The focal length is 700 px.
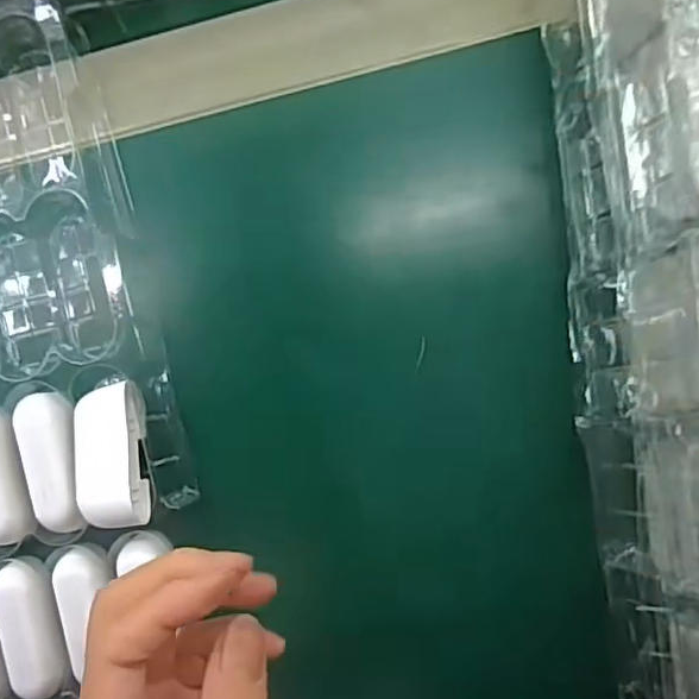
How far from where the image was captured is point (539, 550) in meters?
0.34

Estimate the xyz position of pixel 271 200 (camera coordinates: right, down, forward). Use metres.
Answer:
(-0.040, -0.067, 0.343)

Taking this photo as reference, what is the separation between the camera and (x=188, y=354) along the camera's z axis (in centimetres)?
32.5

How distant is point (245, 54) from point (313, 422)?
0.562 ft

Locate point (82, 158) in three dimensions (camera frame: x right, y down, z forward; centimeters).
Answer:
(-12.5, -8.7, 32.3)

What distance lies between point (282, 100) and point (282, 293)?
88 mm

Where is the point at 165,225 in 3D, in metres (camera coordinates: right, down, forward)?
(-0.088, -0.056, 0.329)

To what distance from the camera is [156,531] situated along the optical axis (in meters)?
0.30

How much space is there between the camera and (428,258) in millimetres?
347

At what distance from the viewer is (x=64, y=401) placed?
0.961ft

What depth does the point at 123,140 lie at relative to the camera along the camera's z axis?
0.33 meters

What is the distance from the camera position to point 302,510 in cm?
33.5

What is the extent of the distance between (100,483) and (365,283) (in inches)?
6.16

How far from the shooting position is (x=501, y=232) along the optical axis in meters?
0.34

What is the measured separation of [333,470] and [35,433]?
14.3cm

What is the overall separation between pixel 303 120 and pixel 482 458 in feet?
0.59

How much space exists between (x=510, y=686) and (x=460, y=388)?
143 millimetres

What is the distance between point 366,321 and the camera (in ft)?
1.14
